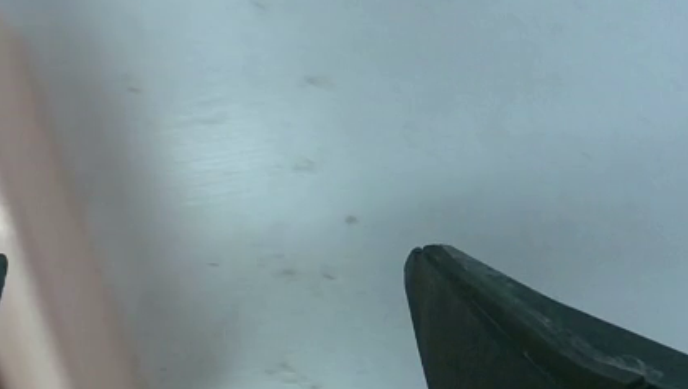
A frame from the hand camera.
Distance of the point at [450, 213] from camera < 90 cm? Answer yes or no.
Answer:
yes
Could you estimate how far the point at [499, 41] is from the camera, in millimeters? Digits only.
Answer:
359
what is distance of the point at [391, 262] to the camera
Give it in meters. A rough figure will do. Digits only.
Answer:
0.36
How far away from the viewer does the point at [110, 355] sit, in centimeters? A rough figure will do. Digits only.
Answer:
32
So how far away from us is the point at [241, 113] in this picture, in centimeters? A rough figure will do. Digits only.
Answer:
35
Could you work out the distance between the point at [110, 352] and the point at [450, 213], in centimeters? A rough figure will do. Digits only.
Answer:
18
